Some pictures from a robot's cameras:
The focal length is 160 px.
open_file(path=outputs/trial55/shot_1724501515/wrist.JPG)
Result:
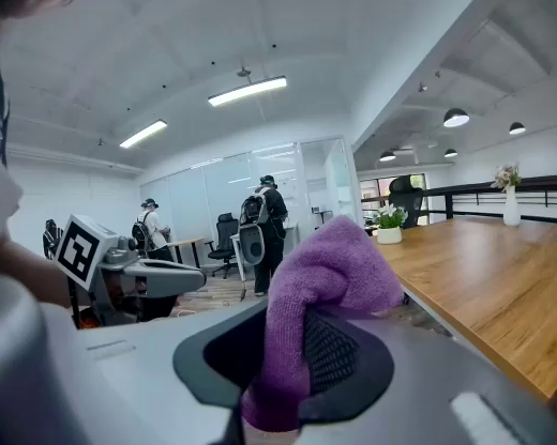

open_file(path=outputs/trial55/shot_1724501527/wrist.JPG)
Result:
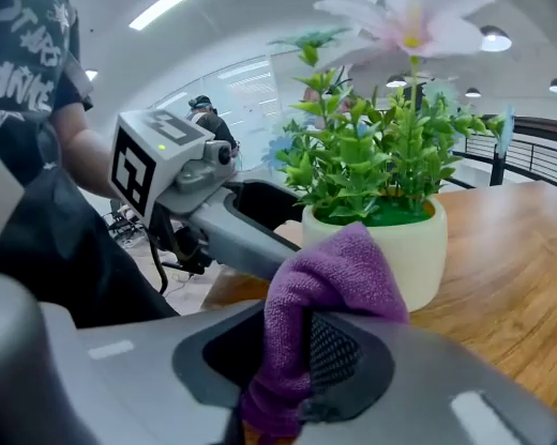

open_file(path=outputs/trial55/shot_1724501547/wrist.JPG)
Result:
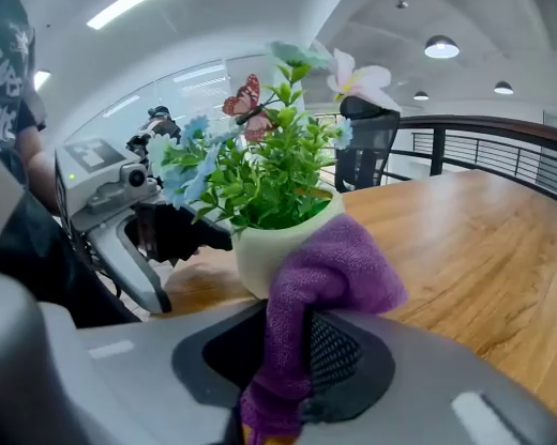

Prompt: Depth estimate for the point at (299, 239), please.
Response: 0.12 m

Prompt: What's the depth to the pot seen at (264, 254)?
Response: 0.12 m

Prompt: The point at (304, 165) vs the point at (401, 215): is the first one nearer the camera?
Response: Yes

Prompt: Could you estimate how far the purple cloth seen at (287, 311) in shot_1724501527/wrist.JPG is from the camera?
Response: 0.09 m

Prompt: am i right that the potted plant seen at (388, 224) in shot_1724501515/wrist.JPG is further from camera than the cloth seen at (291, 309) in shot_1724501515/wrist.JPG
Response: Yes

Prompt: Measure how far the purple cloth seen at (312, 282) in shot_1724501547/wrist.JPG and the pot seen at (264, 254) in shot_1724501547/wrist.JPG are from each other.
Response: 0.04 m

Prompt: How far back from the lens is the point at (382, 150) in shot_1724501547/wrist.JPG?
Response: 0.73 m

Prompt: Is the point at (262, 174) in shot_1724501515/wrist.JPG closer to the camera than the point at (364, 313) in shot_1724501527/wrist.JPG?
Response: No

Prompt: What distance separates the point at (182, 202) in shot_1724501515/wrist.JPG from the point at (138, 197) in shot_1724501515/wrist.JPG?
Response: 1.64 m

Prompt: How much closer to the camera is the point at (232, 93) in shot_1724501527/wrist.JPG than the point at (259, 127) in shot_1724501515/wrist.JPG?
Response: 1.12 m

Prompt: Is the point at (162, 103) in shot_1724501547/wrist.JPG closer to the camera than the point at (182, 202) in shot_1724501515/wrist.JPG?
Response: Yes

